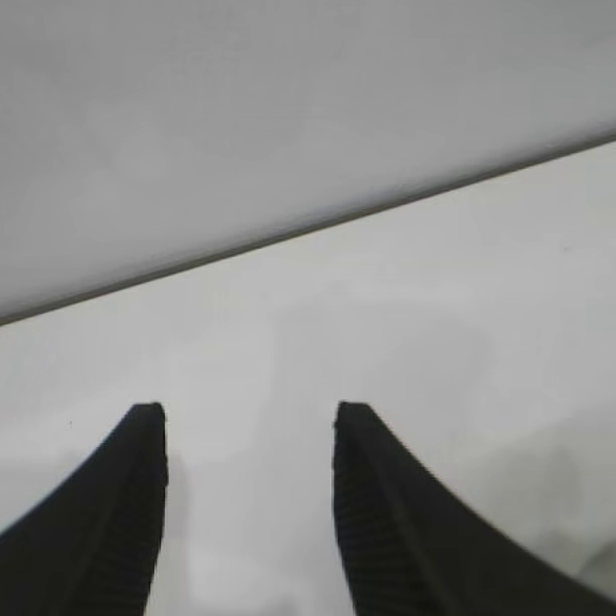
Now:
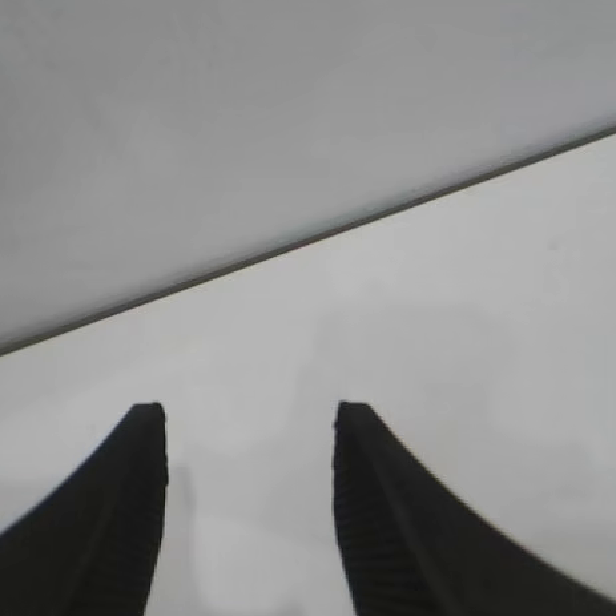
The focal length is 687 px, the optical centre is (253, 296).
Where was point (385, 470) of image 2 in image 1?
on the gripper
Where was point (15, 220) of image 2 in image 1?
out of view
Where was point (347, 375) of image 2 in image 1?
[332, 374]
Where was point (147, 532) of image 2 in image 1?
on the gripper
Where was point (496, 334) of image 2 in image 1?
[486, 340]
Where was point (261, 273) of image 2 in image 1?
[248, 264]
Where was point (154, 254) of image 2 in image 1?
[138, 238]
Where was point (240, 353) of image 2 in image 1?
[222, 345]
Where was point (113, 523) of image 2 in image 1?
on the gripper
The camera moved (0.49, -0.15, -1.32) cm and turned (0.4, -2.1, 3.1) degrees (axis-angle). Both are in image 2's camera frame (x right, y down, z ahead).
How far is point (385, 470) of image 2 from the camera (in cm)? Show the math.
Same point in image 1: it moves with the camera, so can't triangulate
Depth ≈ 9.6 cm
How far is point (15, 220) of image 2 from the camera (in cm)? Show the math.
Same point in image 1: out of view, so can't triangulate
Depth ≈ 24.1 cm
